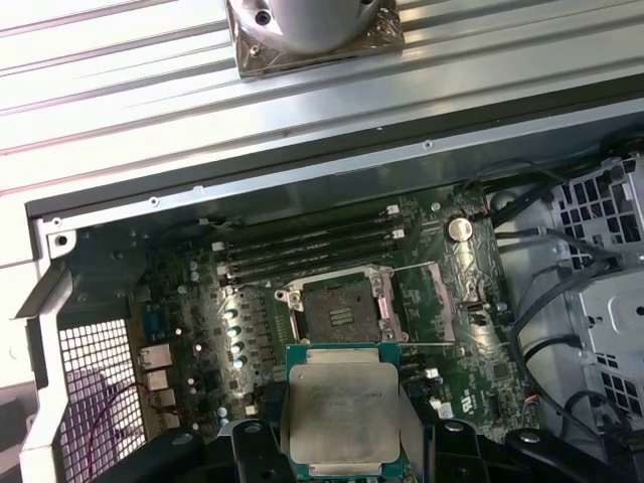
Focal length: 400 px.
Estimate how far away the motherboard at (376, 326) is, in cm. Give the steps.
Real size ≈ 30.3 cm
Endpoints: (140, 360), (511, 308)
Size in pixels = √((511 − 140)² + (360 − 308)²) = 375 px
Depth = focal length × real size / size in pixels = 400 × 30.3 / 375 = 32.3 cm
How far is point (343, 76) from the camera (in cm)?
37.4
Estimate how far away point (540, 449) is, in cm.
9.8
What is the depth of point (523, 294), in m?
0.335
